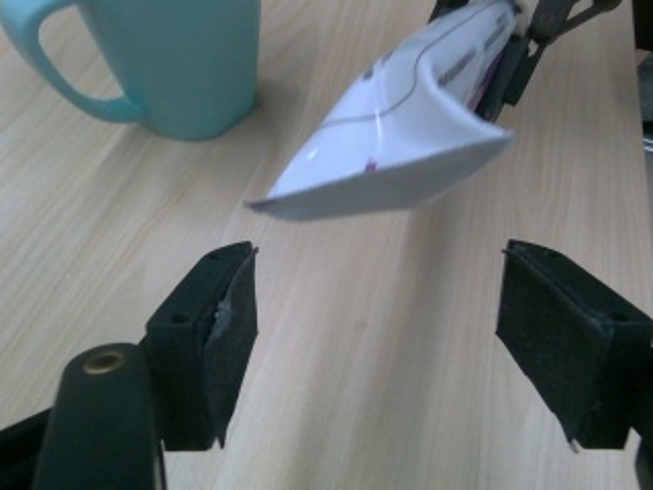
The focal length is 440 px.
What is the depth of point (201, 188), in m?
0.237
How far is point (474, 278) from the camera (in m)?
0.231
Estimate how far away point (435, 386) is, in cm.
20.2
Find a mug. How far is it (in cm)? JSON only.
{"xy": [178, 45], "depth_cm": 19.1}
